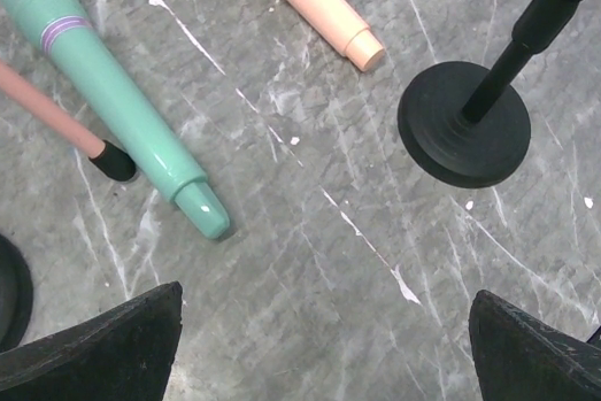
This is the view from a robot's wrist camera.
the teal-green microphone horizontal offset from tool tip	7.6 inches to the left
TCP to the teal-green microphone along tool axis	9.3 inches
